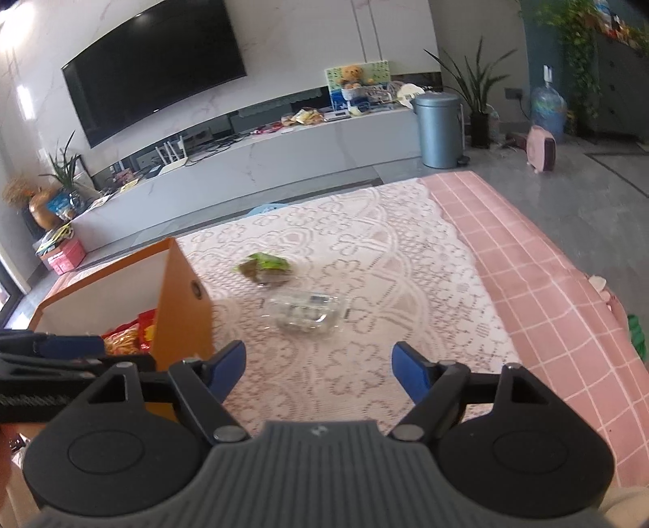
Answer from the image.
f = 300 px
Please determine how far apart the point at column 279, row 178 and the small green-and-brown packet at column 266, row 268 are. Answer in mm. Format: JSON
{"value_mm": 1448}
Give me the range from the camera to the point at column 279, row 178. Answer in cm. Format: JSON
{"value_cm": 171.0}
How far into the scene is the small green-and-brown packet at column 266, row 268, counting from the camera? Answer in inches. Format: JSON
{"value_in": 15.1}
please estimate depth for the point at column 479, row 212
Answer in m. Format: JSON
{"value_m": 0.442}
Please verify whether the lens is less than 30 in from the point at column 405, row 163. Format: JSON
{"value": false}
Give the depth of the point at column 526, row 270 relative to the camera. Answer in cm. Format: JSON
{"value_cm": 32.9}
